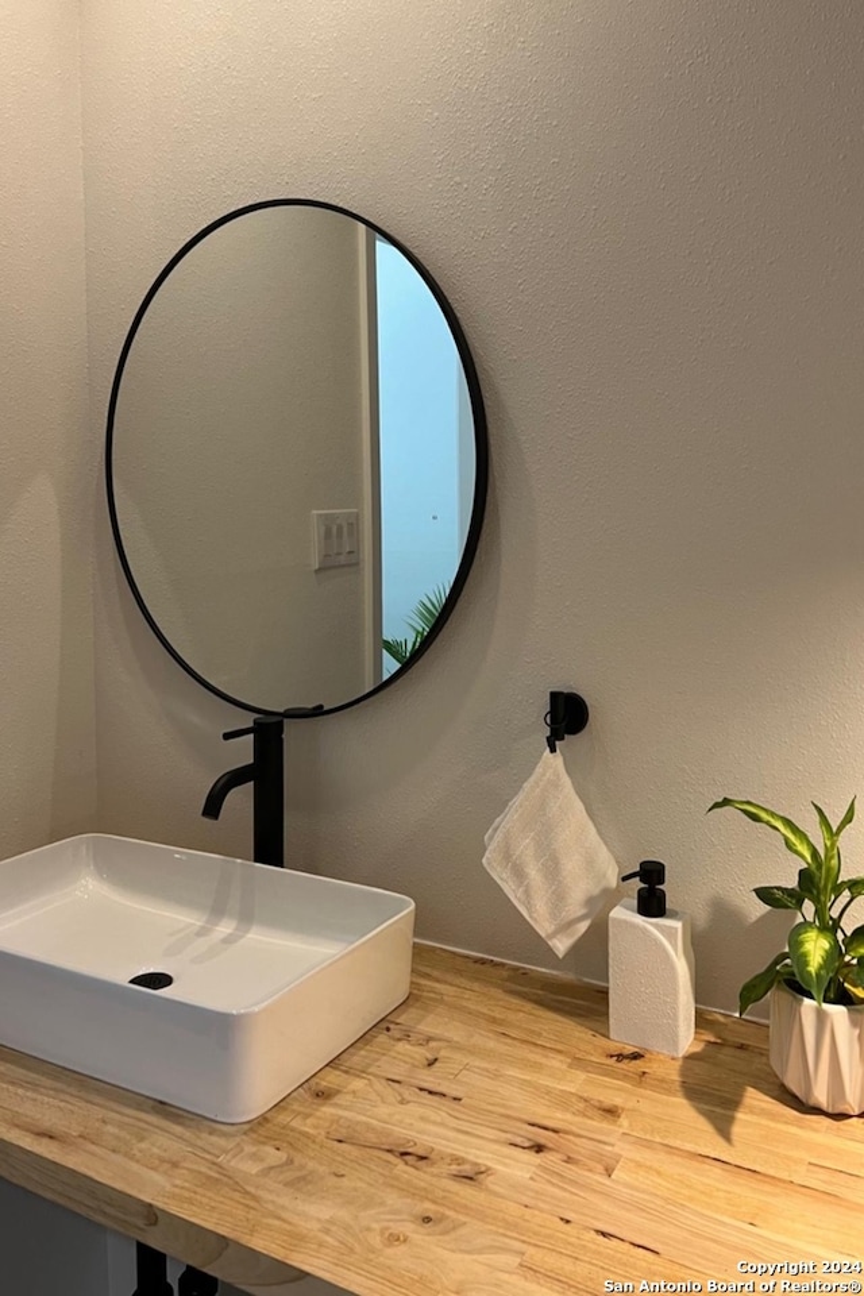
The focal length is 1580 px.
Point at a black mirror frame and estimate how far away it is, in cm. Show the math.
Position in the image: (478, 454)
Edge pixels: (288, 199), (336, 709)
Size in pixels = √((336 − 288)² + (709 − 199)²) = 512 px
Real size ≈ 57.8 cm
Depth = focal length × real size / size in pixels = 1580 × 57.8 / 512 = 178.4 cm
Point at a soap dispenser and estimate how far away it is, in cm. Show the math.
Position in the image: (651, 968)
Edge pixels: (644, 860), (656, 1052)
Size in pixels = √((656 − 644)² + (1052 − 860)²) = 192 px
Real size ≈ 20.1 cm
Depth = focal length × real size / size in pixels = 1580 × 20.1 / 192 = 165.4 cm
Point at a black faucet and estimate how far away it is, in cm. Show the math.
Position in the image: (262, 787)
Edge pixels: (257, 716), (259, 863)
Size in pixels = √((259 − 257)² + (863 − 716)²) = 147 px
Real size ≈ 17.6 cm
Depth = focal length × real size / size in pixels = 1580 × 17.6 / 147 = 189.2 cm
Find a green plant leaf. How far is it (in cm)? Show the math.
Position in the image: (778, 826)
Edge pixels: (724, 797), (821, 859)
Size in pixels = √((821 − 724)² + (859 − 797)²) = 115 px
Real size ≈ 11.6 cm
Depth = focal length × real size / size in pixels = 1580 × 11.6 / 115 = 159.4 cm
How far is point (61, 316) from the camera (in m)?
2.062
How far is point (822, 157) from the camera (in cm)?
159.8
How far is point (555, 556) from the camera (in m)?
1.773
